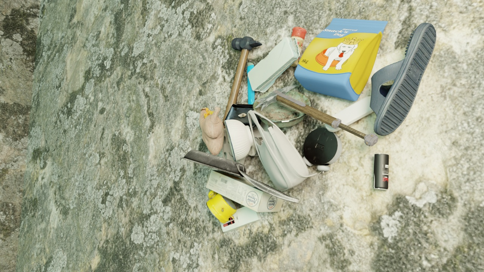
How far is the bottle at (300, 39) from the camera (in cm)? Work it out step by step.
Opposite edges: (300, 27), (292, 66)
True size ≈ 11.7 cm
Size in pixels = √((300 − 292)² + (66 − 27)²) = 40 px
Focal length ≈ 350 px
Distance from the camera = focal length × true size / size in pixels = 350 × 11.7 / 40 = 102.4 cm
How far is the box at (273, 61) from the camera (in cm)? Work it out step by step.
Opposite edges: (251, 86), (296, 42)
True size ≈ 18.3 cm
Size in pixels = √((296 − 251)² + (86 − 42)²) = 63 px
Distance from the camera = focal length × true size / size in pixels = 350 × 18.3 / 63 = 101.7 cm
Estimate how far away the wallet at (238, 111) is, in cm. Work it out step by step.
Opposite edges: (225, 119), (261, 121)
True size ≈ 11.0 cm
Size in pixels = √((261 − 225)² + (121 − 119)²) = 36 px
Distance from the camera = focal length × true size / size in pixels = 350 × 11.0 / 36 = 106.9 cm
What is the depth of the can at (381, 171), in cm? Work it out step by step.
Opposite edges: (381, 153), (381, 189)
True size ≈ 8.1 cm
Size in pixels = 189 − 153 = 36 px
Distance from the camera = focal length × true size / size in pixels = 350 × 8.1 / 36 = 78.8 cm
